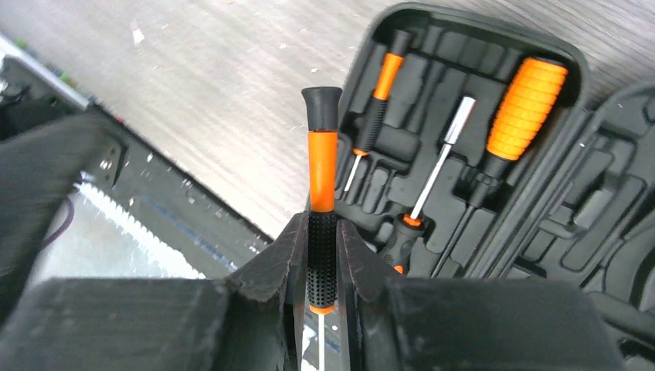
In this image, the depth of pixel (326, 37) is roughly 0.270 m.
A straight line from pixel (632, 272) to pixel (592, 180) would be 0.079 m long.
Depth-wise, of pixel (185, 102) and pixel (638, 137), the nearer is pixel (638, 137).
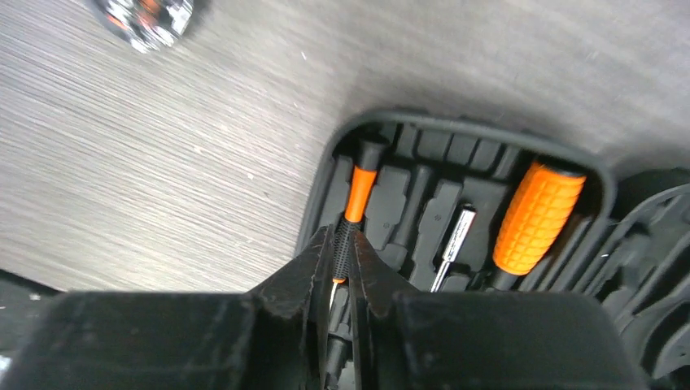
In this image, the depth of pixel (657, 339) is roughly 0.228 m.
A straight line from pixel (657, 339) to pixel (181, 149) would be 0.327 m long.
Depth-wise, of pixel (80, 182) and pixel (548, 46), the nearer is pixel (548, 46).
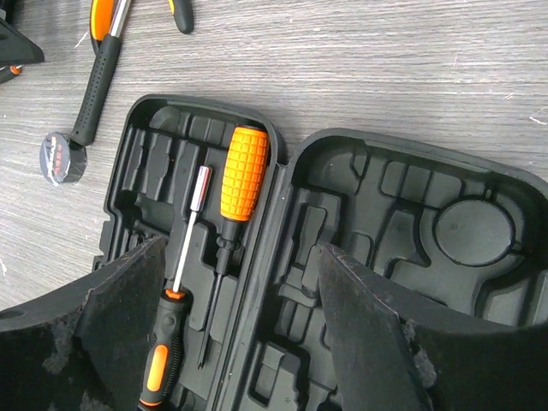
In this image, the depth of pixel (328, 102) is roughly 0.255 m.
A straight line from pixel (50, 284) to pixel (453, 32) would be 0.438 m long.
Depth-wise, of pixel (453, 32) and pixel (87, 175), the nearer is pixel (453, 32).
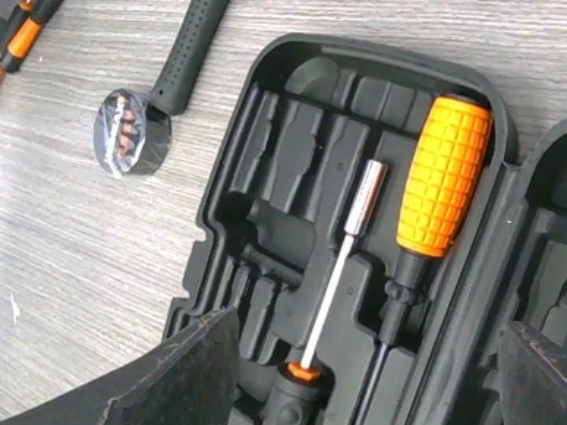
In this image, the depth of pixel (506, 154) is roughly 0.230 m.
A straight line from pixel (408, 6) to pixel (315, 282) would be 0.138 m long.
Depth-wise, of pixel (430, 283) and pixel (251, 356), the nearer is pixel (430, 283).
